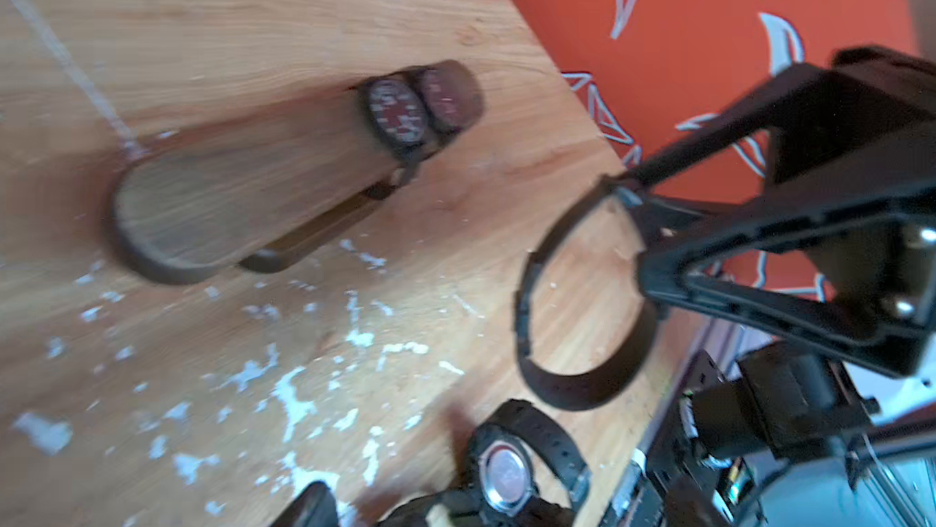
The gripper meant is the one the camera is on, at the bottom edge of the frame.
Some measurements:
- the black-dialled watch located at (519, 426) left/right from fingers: 0.5 inches right
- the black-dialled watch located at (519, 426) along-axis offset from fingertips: 4.8 inches
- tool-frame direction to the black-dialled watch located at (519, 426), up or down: down
